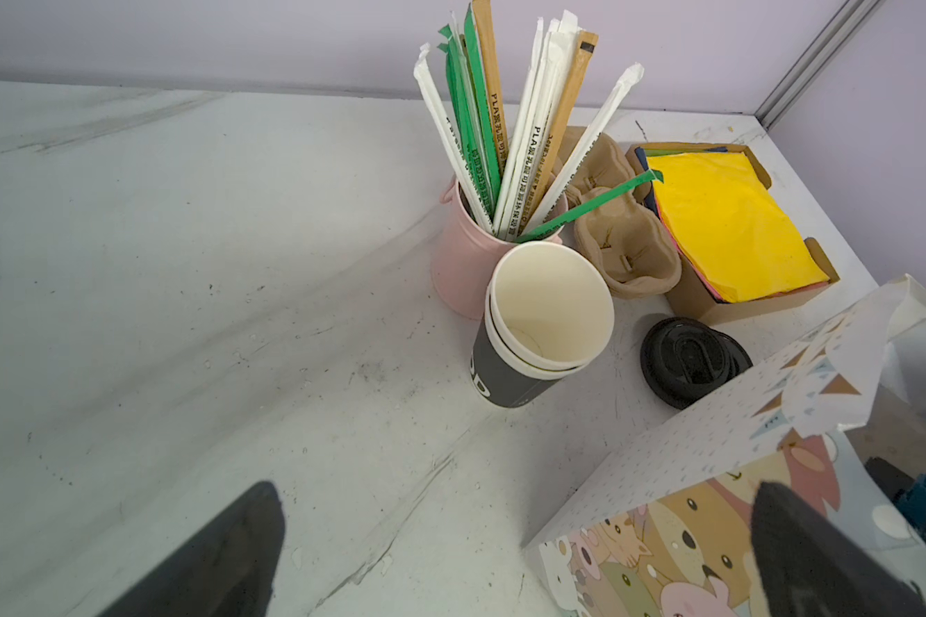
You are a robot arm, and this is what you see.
[request] If the robot's rightward approach in the camera view was meant to end in line with the loose black lid, which error did it make, stopped short or overshot?
Options: stopped short | overshot
[reply] stopped short
[request] Should a stitched panorama frame go on the right or left edge to reveal more space on the side of the gripper opposite the loose black lid?
Options: left | right
[reply] left
